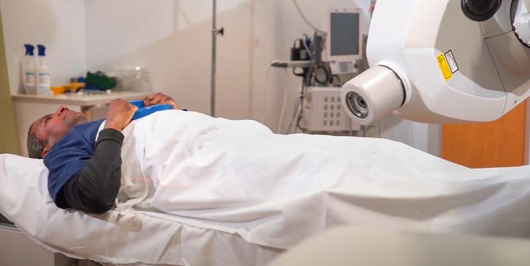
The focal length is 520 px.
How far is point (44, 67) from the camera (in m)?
2.486
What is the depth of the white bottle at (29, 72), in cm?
246.1
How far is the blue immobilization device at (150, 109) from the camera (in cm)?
161.0
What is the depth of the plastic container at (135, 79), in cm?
264.5
